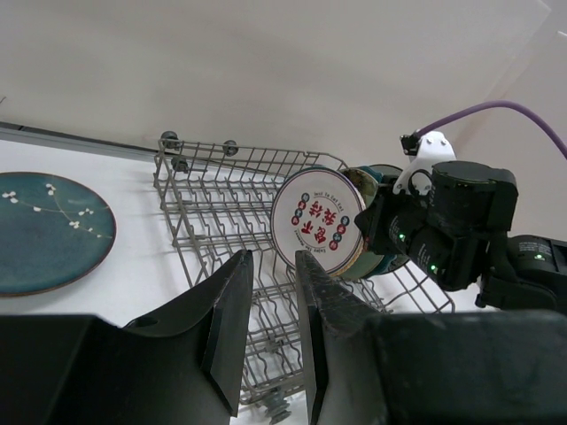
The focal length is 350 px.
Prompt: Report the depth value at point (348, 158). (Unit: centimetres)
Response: 88.8 centimetres.

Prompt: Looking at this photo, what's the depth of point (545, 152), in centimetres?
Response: 78.4 centimetres.

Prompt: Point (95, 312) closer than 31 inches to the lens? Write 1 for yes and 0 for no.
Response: 1

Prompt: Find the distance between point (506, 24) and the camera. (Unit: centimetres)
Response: 75.5 centimetres.

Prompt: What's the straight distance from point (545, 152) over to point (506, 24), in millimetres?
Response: 299 millimetres.

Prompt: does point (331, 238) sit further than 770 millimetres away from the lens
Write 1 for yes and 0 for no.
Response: 0

